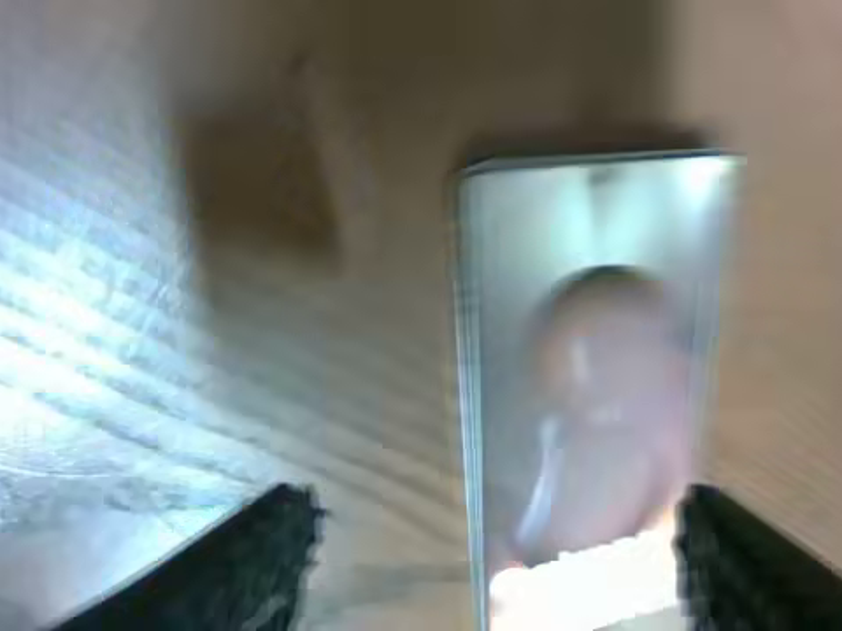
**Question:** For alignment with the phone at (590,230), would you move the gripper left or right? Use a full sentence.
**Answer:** Compared with the jaws, the phone at (590,230) is off to the right.

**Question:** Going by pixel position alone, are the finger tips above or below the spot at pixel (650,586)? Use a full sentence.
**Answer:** In the frame, the finger tips are above the spot at pixel (650,586).

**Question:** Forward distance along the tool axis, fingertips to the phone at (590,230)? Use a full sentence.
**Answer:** Moving straight along its axis, the tool tip reaches the level of the phone at (590,230) after 68 millimeters.

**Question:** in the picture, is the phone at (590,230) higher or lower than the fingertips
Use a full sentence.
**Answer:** The phone at (590,230) is higher in the picture.

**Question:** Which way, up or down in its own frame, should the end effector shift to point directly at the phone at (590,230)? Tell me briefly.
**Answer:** You'd move up.

